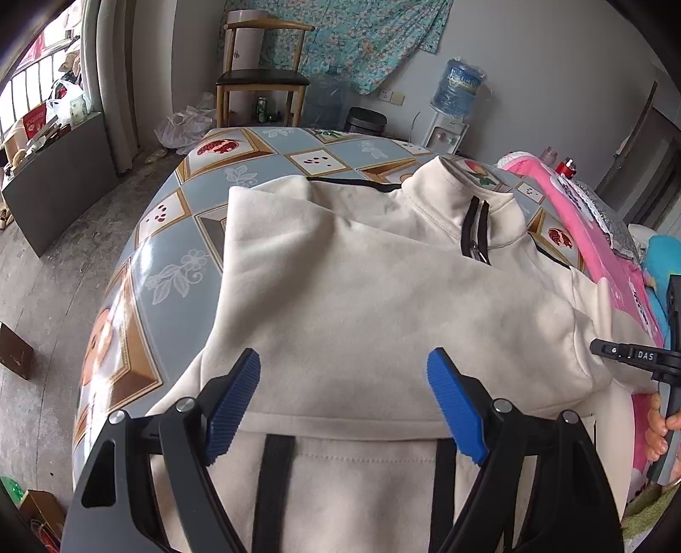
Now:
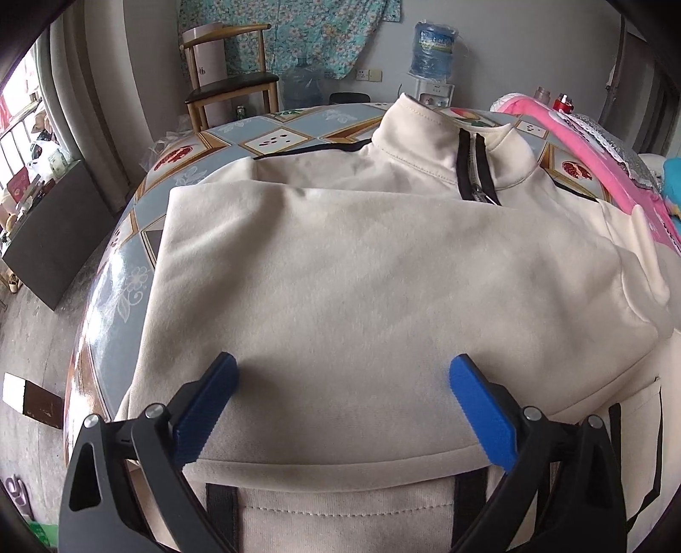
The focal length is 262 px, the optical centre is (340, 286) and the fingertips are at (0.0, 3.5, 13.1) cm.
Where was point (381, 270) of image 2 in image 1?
[402, 296]
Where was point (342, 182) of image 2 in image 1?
[377, 219]
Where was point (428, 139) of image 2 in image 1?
[447, 200]
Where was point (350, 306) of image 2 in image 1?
[379, 317]
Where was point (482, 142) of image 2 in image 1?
[486, 209]
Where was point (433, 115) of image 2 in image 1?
[456, 182]
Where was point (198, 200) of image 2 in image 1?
[264, 206]
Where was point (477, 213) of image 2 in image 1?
[472, 268]
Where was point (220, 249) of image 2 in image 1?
[288, 254]
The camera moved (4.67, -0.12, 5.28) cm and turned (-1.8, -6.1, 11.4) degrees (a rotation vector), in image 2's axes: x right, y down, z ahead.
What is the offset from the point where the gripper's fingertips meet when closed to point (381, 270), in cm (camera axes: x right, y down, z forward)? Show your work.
In image 1: (402, 296)
Lens distortion: small
Without the rotation = (402, 296) rotated by (1.8, 6.1, -11.4) degrees = (432, 272)
Parallax in x = 432 − 381 = 51 px
Pixels from centre = 432 − 340 = 92 px
Depth = (focal length × move right − pixels from centre × move ahead) ÷ parallax = (262 × 4.67 − 92 × 5.28) ÷ 51 = (1223.54 − 485.76) ÷ 51 = 737.78 ÷ 51 = 14.5 cm
Right of the camera = (x − centre x) × depth ÷ focal length = (381 − 340) × 14.5 ÷ 262 = 2.3 cm
Down from the camera = (y − centre y) × depth ÷ focal length = (270 − 286) × 14.5 ÷ 262 = -0.9 cm
From the fingertips = (right, down, depth) − fingertips = (2.3, -0.9, 14.5) − (0.0, 3.5, 13.1) = (2.3, -4.4, 1.4) cm
Would the fingertips close on that exact spot? no
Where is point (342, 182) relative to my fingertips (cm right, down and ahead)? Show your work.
In image 1: (377, 219)
Lens distortion: small
Without the rotation = (377, 219) rotated by (1.8, 6.1, -11.4) degrees = (391, 200)
Parallax in x = 391 − 342 = 49 px
Pixels from centre = 391 − 340 = 51 px
Depth = (focal length × move right − pixels from centre × move ahead) ÷ parallax = (262 × 4.67 − 51 × 5.28) ÷ 49 = (1223.54 − 269.28) ÷ 49 = 954.26 ÷ 49 = 19.5 cm
Right of the camera ≈ 0.1 cm
Down from the camera ≈ -8.1 cm
From the fingertips = (right, down, depth) − fingertips = (0.1, -8.1, 19.5) − (0.0, 3.5, 13.1) = (0.1, -11.6, 6.4) cm
Would the fingertips close on that exact spot? no
